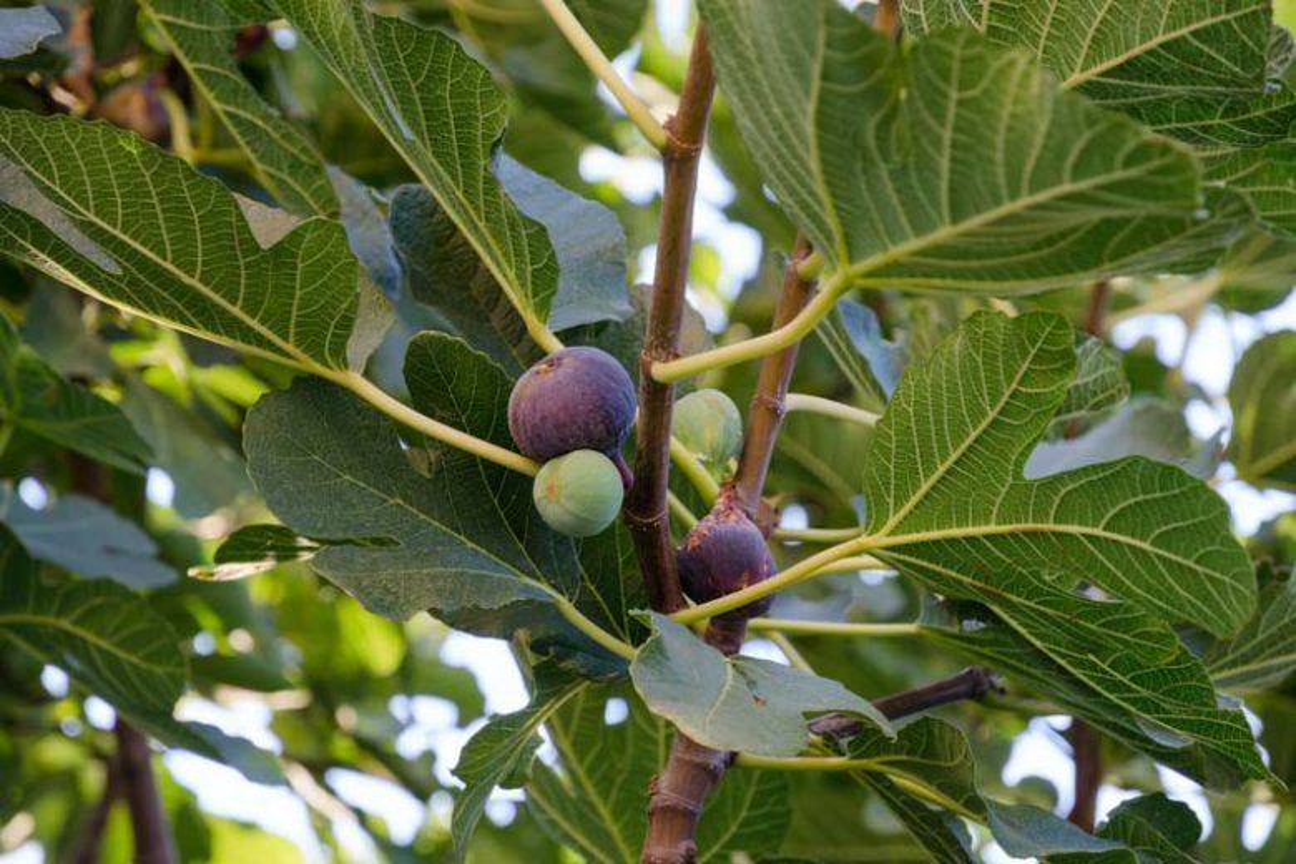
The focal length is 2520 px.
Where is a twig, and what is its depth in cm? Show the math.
Position in the image: (652, 454)
Opposite edges: (665, 859), (698, 35)
Size in the image = sqrt((698 - 665)^2 + (859 - 35)^2) = 825 px
Physical size: about 26.9 cm
Distance from the camera = focal length * physical size / size in the image = 2520 * 26.9 / 825 = 82.2 cm
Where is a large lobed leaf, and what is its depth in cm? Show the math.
Position in the image: (1060, 535)
Opposite edges: (908, 373), (1263, 775)
Size in the image = sqrt((1263 - 908)^2 + (775 - 373)^2) = 536 px
Physical size: about 17.8 cm
Distance from the camera = focal length * physical size / size in the image = 2520 * 17.8 / 536 = 83.7 cm
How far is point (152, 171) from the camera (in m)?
0.844
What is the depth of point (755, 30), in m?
0.732
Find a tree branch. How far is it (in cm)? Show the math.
Position in the image: (726, 633)
Opposite edges: (667, 863), (801, 240)
Size in the image = sqrt((801 - 667)^2 + (863 - 240)^2) = 637 px
Physical size: about 21.9 cm
Distance from the camera = focal length * physical size / size in the image = 2520 * 21.9 / 637 = 86.6 cm
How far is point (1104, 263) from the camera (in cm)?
74.2
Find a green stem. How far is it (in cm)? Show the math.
Position in the image: (758, 341)
Opposite edges: (663, 382), (848, 284)
Size in the image = sqrt((848 - 663)^2 + (382 - 284)^2) = 209 px
Physical size: about 6.6 cm
Distance from the camera = focal length * physical size / size in the image = 2520 * 6.6 / 209 = 79.6 cm
